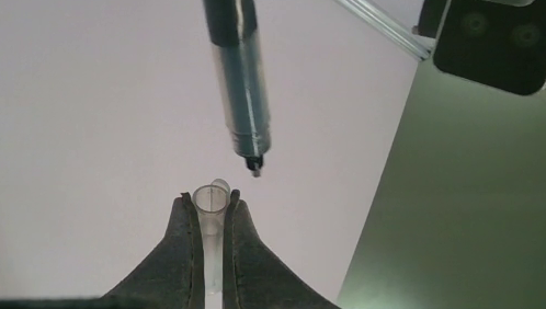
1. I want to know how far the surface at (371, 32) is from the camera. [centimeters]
Measured from the camera, the surface at (371, 32) is 102.7 cm away.
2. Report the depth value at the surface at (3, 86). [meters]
The surface at (3, 86) lies at roughly 0.696 m from the camera.
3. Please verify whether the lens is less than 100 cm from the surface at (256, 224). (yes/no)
Yes
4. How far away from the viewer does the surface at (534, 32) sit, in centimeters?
From the viewpoint of this photo, the surface at (534, 32) is 17.8 cm away.
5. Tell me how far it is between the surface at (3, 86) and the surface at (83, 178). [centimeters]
From the surface at (3, 86) to the surface at (83, 178) it is 19.1 cm.
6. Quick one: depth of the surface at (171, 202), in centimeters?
The distance between the lens and the surface at (171, 202) is 79.8 cm.
